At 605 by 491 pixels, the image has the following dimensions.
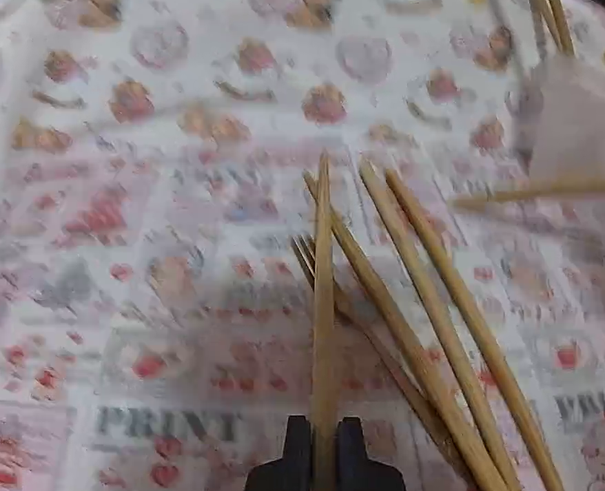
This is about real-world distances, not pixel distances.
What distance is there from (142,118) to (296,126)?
4.25 inches

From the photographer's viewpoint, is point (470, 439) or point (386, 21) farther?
point (386, 21)

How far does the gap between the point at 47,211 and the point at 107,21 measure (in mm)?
126

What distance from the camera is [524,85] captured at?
0.910ft

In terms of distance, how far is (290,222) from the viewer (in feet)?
0.72

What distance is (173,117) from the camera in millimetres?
276

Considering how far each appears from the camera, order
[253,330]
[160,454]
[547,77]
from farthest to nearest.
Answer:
[547,77]
[253,330]
[160,454]

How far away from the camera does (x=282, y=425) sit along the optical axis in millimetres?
131

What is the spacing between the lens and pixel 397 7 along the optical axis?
9.48 inches

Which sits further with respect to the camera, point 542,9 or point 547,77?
point 547,77

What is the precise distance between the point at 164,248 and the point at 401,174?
0.505 ft

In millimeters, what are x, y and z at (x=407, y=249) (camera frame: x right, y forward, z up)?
(51, 201, -1)

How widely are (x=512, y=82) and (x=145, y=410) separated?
31.4 centimetres

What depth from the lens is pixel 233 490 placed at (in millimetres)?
112

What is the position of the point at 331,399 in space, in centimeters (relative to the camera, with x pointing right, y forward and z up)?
(0.9, 12.9, -4.9)

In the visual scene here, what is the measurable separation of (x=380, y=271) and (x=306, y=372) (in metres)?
0.07

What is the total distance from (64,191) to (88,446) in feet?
0.61

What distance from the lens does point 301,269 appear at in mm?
192

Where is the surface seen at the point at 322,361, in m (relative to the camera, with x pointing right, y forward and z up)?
(0.007, 0.140, -0.040)

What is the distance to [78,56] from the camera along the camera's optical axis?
0.765ft

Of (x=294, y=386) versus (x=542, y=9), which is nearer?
(x=294, y=386)

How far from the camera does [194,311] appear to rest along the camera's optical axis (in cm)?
17.0

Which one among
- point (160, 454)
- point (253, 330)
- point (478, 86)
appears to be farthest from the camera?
point (478, 86)
